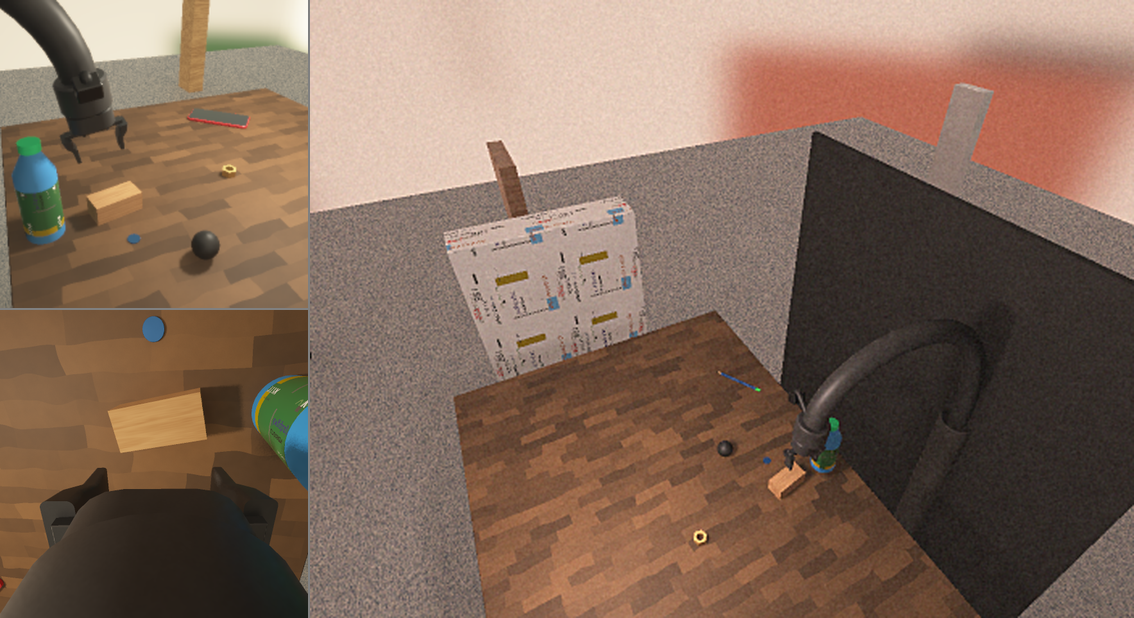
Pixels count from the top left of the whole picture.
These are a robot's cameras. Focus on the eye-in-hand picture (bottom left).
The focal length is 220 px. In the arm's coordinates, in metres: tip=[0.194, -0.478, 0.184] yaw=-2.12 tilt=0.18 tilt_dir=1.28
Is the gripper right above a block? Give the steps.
Block: pixel (159, 421)
Spot straight below the gripper: (176, 434)
Error right in the image ≈ -0.012 m
Error up in the image ≈ 0.022 m
Image right, in the arm's axes = (cos(yaw), sin(yaw)) = (cos(-2.12), sin(-2.12)) = (-0.522, -0.853)
Image up, in the arm's axes = (-sin(yaw), cos(yaw)) = (0.853, -0.522)
Move = error right × image right + error up × image up = -0.012 × (-0.522, -0.853) + 0.022 × (0.853, -0.522) = (0.025, -0.001) m
New position = tip + move = (0.194, -0.478) + (0.025, -0.001) = (0.219, -0.479) m
Distance to move = √(0.025² + (-0.001)²) = 0.025 m
Lined up (within 0.02 m)? 0.025 ≥ 0.02, so no
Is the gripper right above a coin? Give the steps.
Coin: pixel (153, 329)
Spot straight below the gripper: (176, 434)
Error right in the image ≈ -0.023 m
Error up in the image ≈ 0.095 m
Image right, in the arm's axes = (cos(yaw), sin(yaw)) = (cos(-2.12), sin(-2.12)) = (-0.522, -0.853)
Image up, in the arm's axes = (-sin(yaw), cos(yaw)) = (0.853, -0.522)
Move = error right × image right + error up × image up = -0.023 × (-0.522, -0.853) + 0.095 × (0.853, -0.522) = (0.093, -0.030) m
New position = tip + move = (0.194, -0.478) + (0.093, -0.030) = (0.287, -0.508) m
Distance to move = √(0.093² + (-0.030)²) = 0.098 m
Lined up (within 0.02 m)? 0.098 ≥ 0.02, so no
